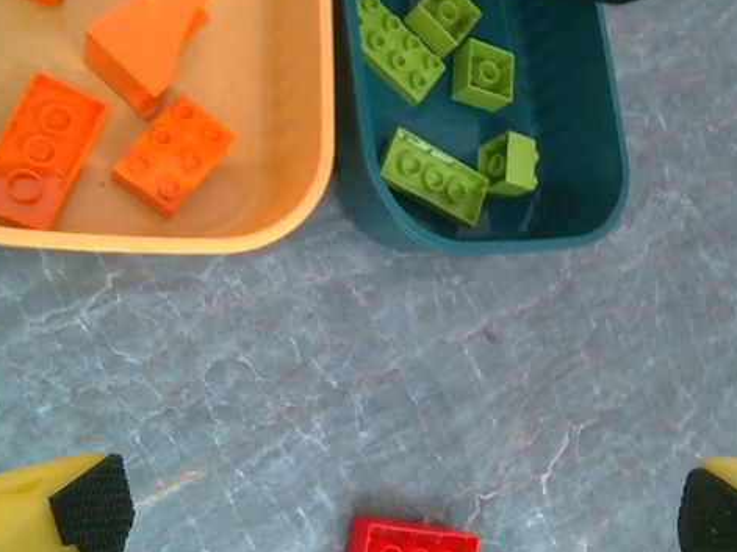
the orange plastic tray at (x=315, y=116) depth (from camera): 27.1 centimetres
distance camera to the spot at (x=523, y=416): 36.5 centimetres
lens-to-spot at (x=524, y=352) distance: 37.2 centimetres
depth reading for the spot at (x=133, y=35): 26.6 centimetres
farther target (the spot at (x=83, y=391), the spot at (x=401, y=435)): the spot at (x=401, y=435)
